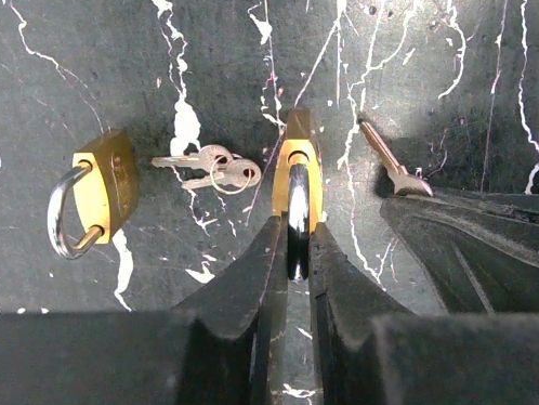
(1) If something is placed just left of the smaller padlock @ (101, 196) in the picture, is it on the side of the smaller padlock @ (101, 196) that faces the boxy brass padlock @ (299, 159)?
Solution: no
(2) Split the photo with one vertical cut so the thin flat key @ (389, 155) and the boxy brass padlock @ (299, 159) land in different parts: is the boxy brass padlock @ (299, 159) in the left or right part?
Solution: left
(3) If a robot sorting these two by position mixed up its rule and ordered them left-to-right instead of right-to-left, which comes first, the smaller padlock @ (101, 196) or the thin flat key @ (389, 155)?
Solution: the smaller padlock
